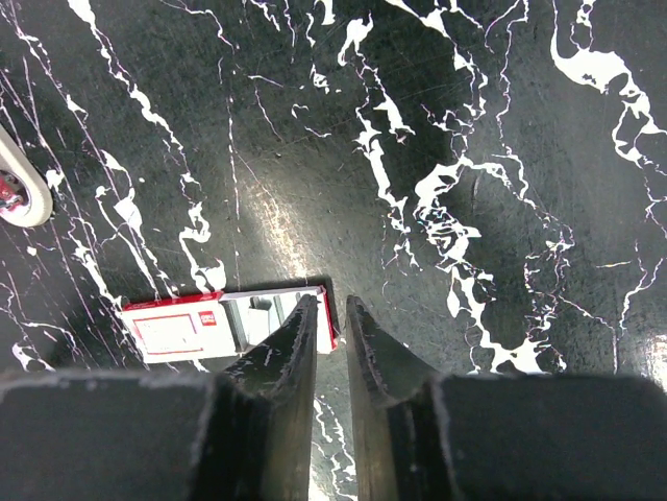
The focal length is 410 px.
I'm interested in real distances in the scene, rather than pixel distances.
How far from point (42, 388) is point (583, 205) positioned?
21.9cm

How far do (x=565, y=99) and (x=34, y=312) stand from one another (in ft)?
1.123

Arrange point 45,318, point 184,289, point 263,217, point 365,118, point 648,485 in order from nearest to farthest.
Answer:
point 648,485
point 365,118
point 263,217
point 184,289
point 45,318

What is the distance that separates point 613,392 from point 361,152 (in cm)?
18.0

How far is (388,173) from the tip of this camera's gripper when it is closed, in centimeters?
8.6

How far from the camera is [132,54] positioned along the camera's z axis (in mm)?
202

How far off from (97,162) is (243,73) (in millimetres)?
101

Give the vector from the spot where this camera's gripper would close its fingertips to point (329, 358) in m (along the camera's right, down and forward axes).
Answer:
(-0.003, 0.045, 0.104)

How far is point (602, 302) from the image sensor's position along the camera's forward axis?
21.2cm

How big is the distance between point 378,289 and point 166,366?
0.159m

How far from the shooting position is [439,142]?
0.639 feet

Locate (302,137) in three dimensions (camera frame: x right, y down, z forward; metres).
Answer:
(-0.017, -0.059, 0.204)

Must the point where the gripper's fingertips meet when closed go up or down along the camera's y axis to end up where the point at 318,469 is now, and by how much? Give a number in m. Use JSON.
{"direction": "down", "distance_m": 0.135}

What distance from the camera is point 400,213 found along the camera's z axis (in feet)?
0.693

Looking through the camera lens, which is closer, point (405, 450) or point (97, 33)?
point (405, 450)

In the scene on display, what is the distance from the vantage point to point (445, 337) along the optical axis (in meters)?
0.235

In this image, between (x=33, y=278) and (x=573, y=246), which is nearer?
(x=573, y=246)

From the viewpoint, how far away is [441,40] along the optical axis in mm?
178

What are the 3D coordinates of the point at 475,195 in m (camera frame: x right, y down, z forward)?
(0.068, -0.029, 0.202)

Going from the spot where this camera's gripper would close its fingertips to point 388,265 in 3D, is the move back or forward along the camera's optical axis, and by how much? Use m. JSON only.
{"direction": "forward", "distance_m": 0.074}

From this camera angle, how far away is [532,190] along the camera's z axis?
196 millimetres

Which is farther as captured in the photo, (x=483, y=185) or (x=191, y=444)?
(x=483, y=185)

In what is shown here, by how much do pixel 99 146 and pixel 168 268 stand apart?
7.8 centimetres

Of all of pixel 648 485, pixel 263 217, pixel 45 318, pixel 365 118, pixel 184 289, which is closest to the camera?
pixel 648 485

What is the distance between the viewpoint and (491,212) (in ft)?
0.668

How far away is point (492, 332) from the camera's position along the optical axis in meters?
0.229

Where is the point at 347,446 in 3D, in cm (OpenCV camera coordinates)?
(0.7, 13.1, 27.9)
